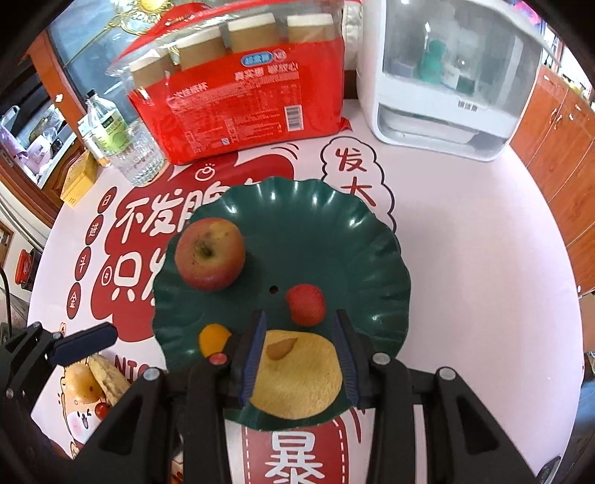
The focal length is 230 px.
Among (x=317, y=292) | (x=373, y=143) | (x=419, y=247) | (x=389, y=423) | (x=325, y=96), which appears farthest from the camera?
(x=373, y=143)

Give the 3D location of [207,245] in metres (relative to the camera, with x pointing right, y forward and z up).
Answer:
(-0.074, 0.173, 0.009)

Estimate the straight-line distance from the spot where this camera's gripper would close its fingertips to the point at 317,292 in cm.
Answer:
4.6

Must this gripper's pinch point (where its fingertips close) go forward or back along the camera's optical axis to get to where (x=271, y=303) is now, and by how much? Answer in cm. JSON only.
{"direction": "forward", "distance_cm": 6.9}

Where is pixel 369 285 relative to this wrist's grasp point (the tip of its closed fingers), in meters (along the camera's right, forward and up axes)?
(0.060, 0.059, 0.011)

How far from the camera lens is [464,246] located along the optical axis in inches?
8.30

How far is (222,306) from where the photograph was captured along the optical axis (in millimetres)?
201

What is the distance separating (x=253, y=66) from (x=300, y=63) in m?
0.053

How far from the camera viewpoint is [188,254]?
6.81 inches

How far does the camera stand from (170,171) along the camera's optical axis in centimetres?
31.3

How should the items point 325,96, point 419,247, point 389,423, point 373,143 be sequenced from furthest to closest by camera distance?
point 373,143 > point 325,96 > point 419,247 > point 389,423

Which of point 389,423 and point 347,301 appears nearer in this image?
point 389,423

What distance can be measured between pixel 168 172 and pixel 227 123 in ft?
0.455

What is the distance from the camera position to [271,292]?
8.09 inches

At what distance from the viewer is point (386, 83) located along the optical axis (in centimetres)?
19.1

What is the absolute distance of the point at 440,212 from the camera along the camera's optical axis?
9.15 inches

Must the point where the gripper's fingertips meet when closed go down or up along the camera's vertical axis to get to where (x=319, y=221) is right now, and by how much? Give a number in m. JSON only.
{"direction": "up", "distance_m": 0.071}

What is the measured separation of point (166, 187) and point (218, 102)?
0.154 meters

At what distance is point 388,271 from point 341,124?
24.5 centimetres

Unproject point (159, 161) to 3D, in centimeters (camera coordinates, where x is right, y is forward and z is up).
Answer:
(-24.0, 31.5, 16.4)

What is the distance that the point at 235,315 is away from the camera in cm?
19.7

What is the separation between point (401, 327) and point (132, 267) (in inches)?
12.31

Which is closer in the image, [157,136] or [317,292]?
[317,292]

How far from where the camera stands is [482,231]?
21.6cm

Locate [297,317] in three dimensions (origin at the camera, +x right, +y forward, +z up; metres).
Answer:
(-0.001, 0.166, -0.046)

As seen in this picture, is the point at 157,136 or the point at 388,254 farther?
the point at 157,136
